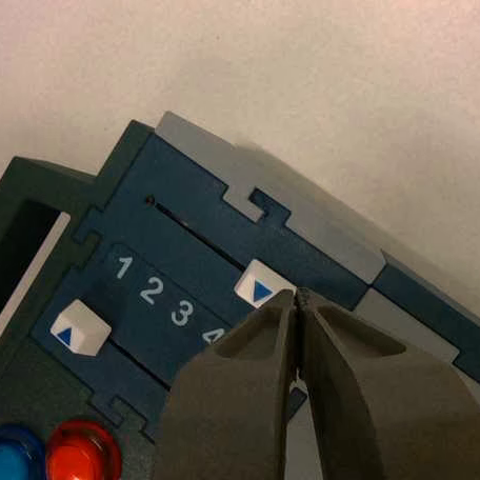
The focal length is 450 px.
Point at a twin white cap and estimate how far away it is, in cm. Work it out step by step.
Location: (81, 327)
Edges: (59, 311), (100, 347)
Size in pixels = √((100 − 59)² + (347 − 311)²) = 55 px
Actual size ≈ 2.1 cm
Depth = focal length × actual size ÷ size in pixels = 450 × 2.1 ÷ 55 = 17.2 cm
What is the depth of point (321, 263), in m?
0.159
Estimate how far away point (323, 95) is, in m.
0.243
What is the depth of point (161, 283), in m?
0.171
